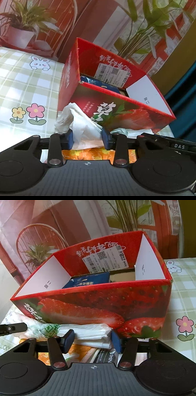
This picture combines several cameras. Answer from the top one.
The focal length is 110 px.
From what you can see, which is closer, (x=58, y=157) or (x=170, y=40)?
(x=58, y=157)

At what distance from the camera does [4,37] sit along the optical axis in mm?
315

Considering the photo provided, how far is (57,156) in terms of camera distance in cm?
6.0

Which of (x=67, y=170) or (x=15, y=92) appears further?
(x=15, y=92)

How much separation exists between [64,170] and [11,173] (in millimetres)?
32

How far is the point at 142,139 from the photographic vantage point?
86 mm

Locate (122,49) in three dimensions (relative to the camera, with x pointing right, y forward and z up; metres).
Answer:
(0.119, 0.500, 0.234)

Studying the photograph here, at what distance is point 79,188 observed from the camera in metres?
0.039

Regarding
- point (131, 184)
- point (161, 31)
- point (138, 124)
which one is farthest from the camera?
point (161, 31)

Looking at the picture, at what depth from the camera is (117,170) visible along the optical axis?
0.171 feet

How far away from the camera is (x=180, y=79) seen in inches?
25.19

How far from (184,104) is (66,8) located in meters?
0.850

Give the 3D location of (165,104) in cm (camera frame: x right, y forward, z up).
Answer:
(21.3, 30.6, -1.9)

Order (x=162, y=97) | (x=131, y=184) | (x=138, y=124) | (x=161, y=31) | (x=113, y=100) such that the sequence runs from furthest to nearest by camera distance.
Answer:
(x=161, y=31)
(x=162, y=97)
(x=138, y=124)
(x=113, y=100)
(x=131, y=184)

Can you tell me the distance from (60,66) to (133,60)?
0.377m

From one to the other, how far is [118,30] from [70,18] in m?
0.208

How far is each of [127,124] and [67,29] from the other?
1.329 feet

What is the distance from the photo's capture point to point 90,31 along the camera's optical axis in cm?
40.6

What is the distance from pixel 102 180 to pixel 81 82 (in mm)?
114

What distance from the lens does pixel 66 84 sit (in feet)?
0.675

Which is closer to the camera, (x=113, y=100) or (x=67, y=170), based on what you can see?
(x=67, y=170)

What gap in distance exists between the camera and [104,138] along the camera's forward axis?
108 millimetres

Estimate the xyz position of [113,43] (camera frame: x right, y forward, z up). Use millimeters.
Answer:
(75, 469, 250)
